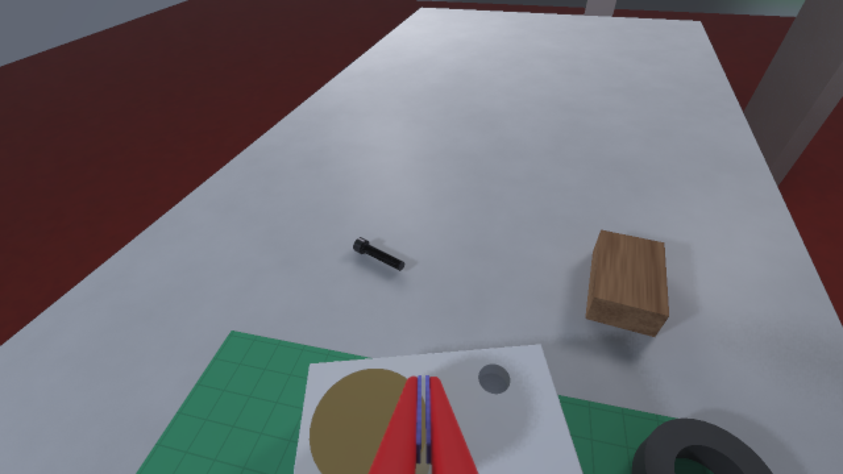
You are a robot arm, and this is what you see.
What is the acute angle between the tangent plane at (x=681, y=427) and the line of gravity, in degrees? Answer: 90
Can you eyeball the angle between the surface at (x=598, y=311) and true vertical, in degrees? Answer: 0
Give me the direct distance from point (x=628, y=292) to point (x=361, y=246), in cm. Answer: 19.2
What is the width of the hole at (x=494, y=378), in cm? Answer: 1.5
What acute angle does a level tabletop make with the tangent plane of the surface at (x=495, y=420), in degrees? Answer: 0
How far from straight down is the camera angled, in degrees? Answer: 46
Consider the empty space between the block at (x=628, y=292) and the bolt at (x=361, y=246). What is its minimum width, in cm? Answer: 13.3
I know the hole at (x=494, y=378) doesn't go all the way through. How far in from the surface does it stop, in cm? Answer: 1.0
